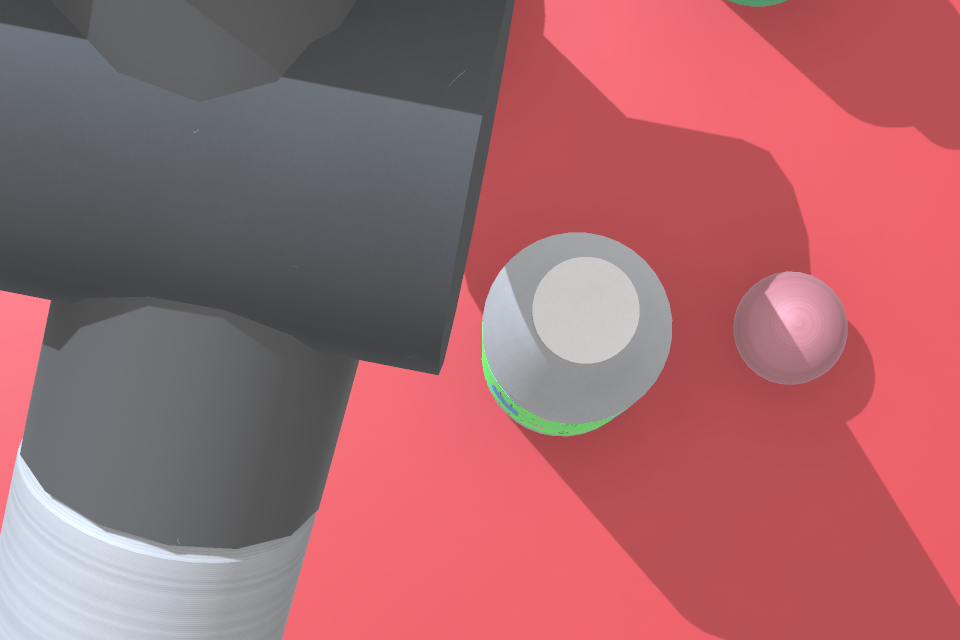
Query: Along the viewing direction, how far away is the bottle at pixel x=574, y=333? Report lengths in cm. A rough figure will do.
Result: Approximately 62 cm
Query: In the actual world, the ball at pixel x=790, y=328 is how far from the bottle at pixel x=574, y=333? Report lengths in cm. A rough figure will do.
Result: Approximately 16 cm
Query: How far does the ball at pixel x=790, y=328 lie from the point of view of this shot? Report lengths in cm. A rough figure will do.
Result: Approximately 76 cm
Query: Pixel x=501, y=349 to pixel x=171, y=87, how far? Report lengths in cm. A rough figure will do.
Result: Approximately 32 cm
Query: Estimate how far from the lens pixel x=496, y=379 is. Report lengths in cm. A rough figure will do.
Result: Approximately 69 cm
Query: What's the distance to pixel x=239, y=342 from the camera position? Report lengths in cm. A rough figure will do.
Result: Approximately 37 cm
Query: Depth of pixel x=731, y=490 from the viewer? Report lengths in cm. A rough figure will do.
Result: Approximately 80 cm
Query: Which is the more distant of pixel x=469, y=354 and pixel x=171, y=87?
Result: Pixel x=469, y=354
